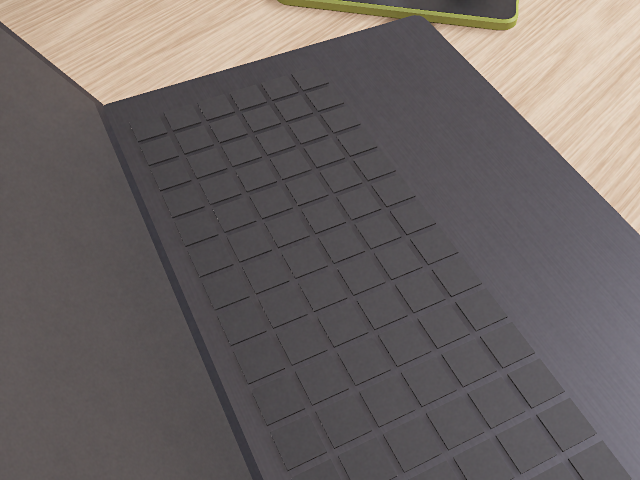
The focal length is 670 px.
The camera's distance to the laptop at <307, 277> comes out to 12 in.
Comparing the spot at <198, 337> with the spot at <148, 355>, the nearer to the camera is the spot at <148, 355>.
The range from the camera to the spot at <319, 6> is 17 in.
From the viewpoint of this photo, the spot at <324, 381> is 10 in away.
The spot at <273, 370> lies at roughly 11 in from the camera.
The distance from the camera to the spot at <256, 227> is 12 in.
